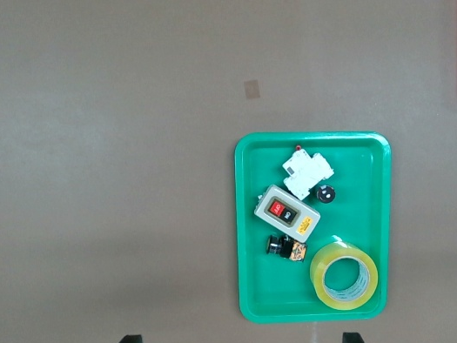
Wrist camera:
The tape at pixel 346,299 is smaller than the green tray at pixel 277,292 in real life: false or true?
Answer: True
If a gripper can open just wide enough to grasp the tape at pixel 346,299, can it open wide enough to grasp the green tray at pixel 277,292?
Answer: No
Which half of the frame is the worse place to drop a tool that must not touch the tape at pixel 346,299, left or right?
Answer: Right
